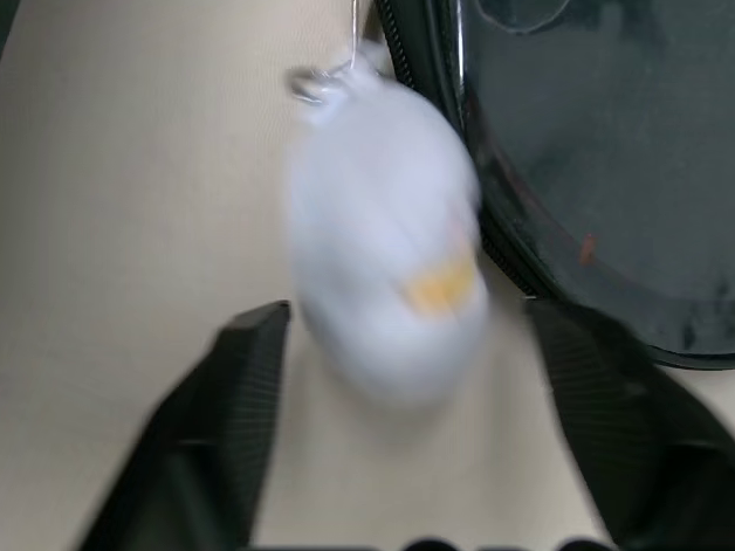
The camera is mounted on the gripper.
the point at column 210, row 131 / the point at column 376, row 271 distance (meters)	0.063
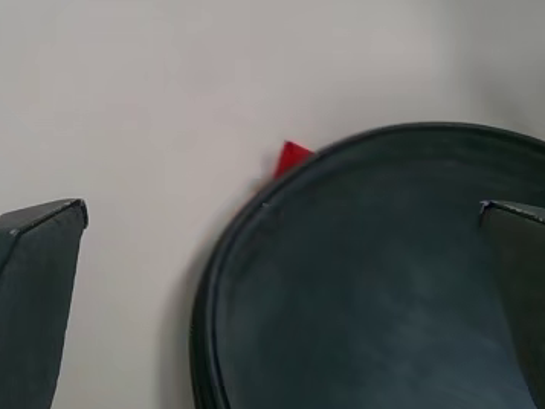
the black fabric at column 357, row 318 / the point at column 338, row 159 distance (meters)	0.060
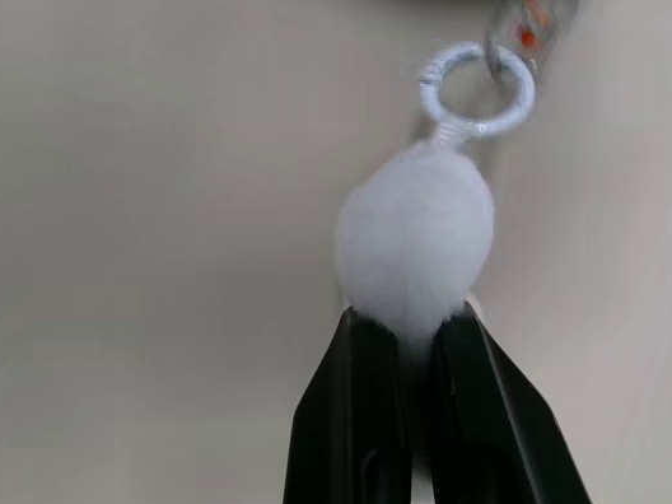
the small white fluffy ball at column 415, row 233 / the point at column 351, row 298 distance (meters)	0.014
